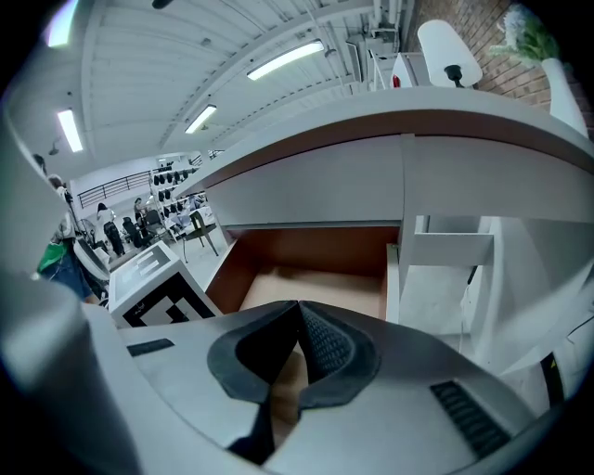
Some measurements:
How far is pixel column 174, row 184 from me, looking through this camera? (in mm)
It's about 3019 mm away.
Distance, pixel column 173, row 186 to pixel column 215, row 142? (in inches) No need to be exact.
I'd say 90 in.
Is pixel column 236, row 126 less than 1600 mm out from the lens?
no
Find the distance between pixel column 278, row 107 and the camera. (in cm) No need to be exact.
I'd estimate 290 cm.
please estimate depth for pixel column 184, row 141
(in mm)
I'd estimate 3018 mm.
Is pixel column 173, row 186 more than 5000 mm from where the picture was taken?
no
